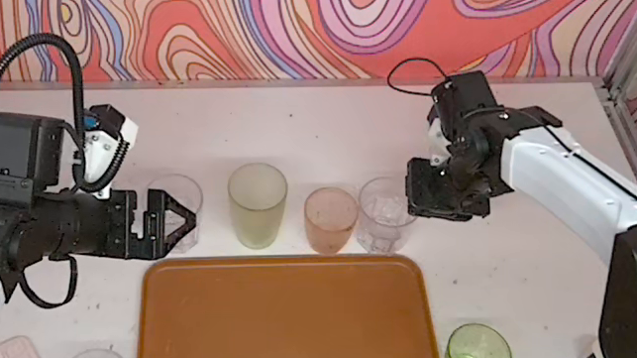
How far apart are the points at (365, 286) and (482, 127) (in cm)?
33.4
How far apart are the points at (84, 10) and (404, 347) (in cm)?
69.8
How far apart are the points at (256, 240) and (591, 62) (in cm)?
69.7
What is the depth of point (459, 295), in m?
0.987
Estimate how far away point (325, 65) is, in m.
1.260
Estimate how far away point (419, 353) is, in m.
0.931
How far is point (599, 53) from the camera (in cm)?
124.2
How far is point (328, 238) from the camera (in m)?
1.016
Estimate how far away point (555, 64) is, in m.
1.264
